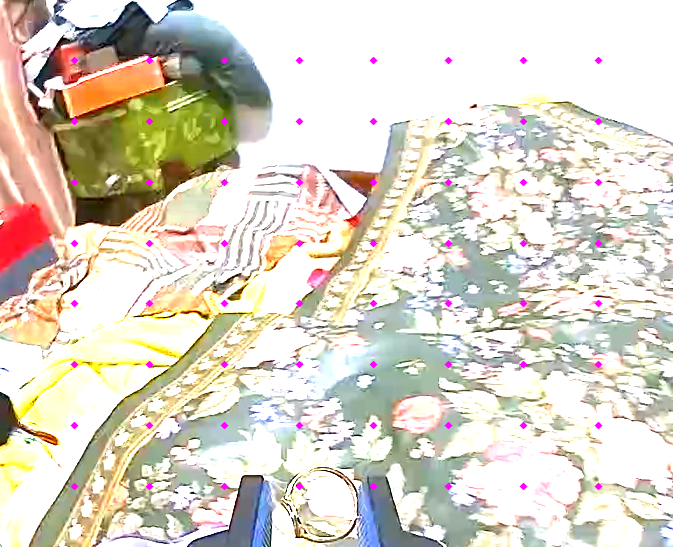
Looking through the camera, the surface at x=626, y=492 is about 0.248 metres away.
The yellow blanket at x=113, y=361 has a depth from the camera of 0.479 metres.
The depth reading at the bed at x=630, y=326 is 0.403 metres.
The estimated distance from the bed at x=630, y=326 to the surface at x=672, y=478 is 0.174 metres.
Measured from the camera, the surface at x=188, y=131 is 1.605 metres away.
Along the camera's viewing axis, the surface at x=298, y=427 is 0.332 metres out.
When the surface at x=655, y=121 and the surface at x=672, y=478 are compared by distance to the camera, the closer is the surface at x=672, y=478.
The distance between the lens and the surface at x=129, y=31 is 1.380 metres.
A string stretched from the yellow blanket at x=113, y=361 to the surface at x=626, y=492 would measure 0.440 metres.
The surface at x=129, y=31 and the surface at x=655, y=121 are 1.465 metres apart.
